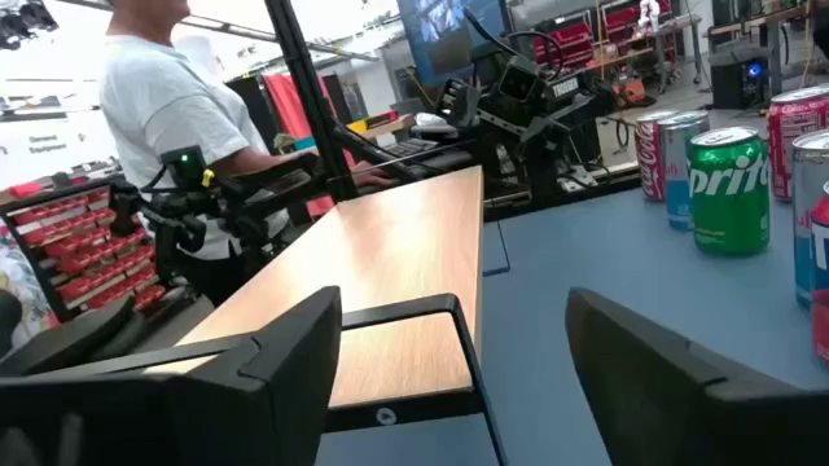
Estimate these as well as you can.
Query: Could you estimate how far the green can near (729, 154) is from the fingertips of the gripper? Give it in mm.
Result: Looks like 412 mm.
